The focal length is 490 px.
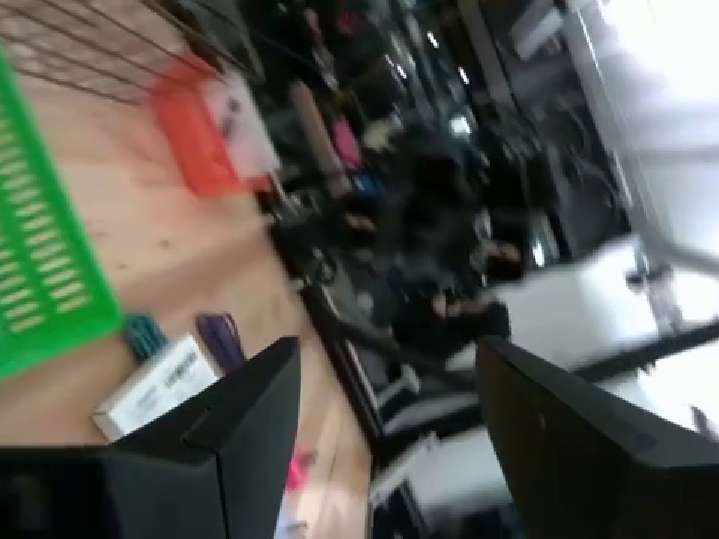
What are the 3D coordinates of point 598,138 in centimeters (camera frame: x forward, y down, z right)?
(341.7, -91.5, 166.8)

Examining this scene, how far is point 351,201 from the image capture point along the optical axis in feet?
1.600

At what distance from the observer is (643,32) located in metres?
2.882

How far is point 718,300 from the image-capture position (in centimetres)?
296.5

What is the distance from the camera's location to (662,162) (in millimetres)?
3021

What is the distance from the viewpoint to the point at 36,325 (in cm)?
22.8

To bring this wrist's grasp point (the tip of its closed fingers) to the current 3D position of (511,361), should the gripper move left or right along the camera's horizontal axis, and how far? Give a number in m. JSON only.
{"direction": "right", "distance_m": 0.020}

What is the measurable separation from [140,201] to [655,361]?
2.459 feet

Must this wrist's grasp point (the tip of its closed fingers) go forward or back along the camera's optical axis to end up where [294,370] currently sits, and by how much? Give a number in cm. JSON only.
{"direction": "back", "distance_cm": 1.8}

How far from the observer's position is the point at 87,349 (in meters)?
0.283

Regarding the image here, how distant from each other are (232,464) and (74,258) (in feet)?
0.676

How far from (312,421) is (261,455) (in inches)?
21.62

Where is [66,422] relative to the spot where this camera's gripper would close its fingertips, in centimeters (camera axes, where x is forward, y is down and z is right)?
(14.0, 6.1, -16.2)

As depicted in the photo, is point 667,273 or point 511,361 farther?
point 667,273

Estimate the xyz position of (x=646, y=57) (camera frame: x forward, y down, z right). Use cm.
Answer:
(291.8, -126.5, 171.0)

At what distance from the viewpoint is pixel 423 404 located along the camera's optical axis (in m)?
0.835

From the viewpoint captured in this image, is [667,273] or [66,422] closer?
[66,422]

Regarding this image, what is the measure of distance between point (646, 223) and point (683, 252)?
0.934 ft

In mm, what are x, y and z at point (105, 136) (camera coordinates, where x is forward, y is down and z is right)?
(392, -109, -208)

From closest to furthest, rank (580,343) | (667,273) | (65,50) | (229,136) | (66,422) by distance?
(66,422) < (65,50) < (229,136) < (667,273) < (580,343)

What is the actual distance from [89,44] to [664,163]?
11.090ft

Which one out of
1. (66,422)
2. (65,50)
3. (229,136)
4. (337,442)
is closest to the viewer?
(66,422)

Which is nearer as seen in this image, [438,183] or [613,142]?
[438,183]

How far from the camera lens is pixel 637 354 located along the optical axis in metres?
0.755

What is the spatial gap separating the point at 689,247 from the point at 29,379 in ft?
11.710

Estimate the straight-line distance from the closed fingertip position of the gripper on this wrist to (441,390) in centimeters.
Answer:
74.5

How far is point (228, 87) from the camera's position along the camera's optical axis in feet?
1.830
